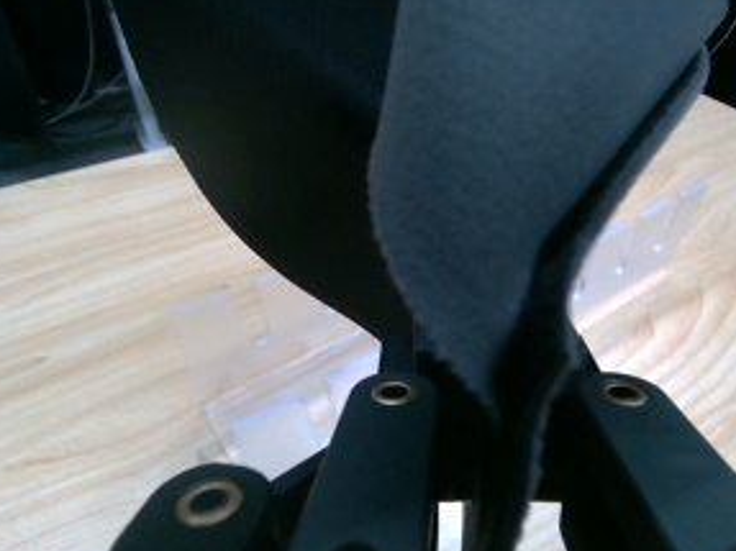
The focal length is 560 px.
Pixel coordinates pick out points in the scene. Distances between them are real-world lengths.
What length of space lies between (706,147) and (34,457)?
53.7cm

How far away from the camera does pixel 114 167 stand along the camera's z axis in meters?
0.43

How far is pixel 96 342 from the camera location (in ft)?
1.01

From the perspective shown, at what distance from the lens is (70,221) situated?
38.4 cm

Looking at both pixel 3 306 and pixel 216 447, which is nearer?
pixel 216 447

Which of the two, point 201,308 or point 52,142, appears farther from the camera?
point 52,142

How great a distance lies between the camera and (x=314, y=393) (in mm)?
215

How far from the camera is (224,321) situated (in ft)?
0.82

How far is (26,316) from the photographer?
0.32m

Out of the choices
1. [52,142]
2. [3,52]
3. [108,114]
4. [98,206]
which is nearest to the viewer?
[98,206]

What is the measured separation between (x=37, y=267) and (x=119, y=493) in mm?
169

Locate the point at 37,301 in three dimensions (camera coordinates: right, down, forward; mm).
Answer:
(-186, 15, 331)

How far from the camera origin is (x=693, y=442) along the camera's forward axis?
61 mm

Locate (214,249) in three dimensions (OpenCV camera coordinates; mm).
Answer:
(-97, -16, 366)

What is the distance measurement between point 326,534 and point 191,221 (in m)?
0.36

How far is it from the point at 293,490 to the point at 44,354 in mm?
282

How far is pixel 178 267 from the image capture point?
352 mm

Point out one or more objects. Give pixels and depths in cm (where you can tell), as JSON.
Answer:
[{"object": "cloth", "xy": [544, 160]}, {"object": "clear strip", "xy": [262, 362]}, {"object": "counter", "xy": [32, 324], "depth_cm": 31.8}]
